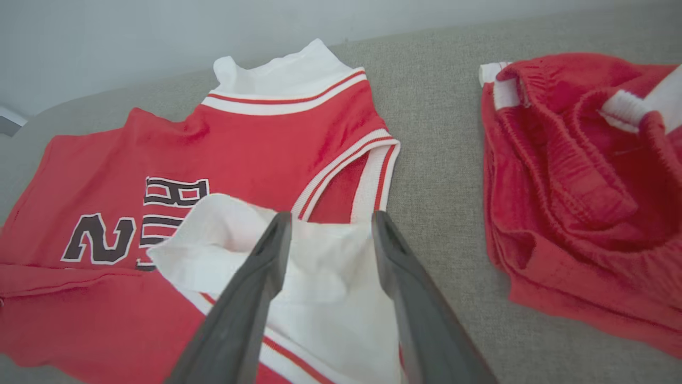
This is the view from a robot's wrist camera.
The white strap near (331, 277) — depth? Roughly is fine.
roughly 5 inches

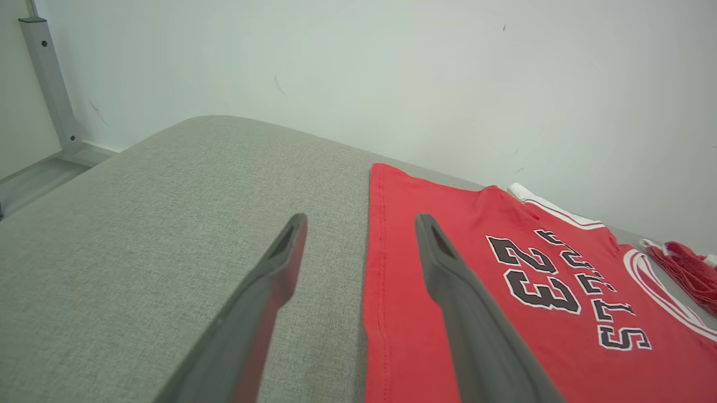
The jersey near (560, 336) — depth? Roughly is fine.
roughly 9 inches

